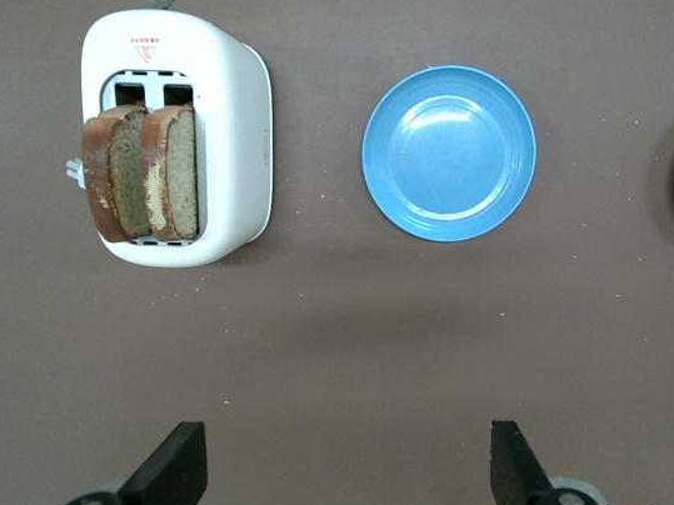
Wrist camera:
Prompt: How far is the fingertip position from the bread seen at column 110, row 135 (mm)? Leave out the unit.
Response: 303

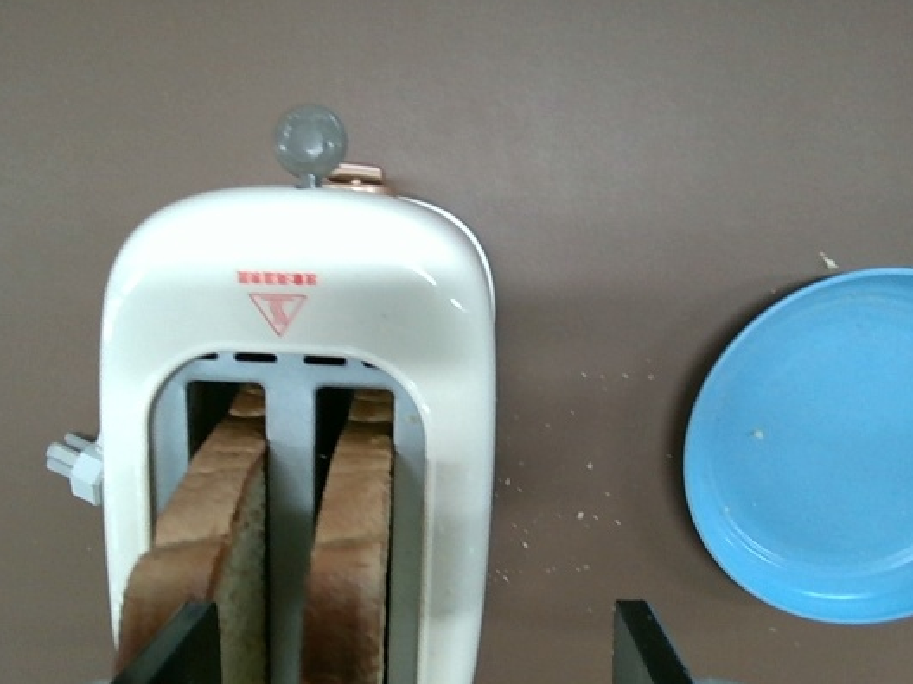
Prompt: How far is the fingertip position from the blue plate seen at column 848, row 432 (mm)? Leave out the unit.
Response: 304

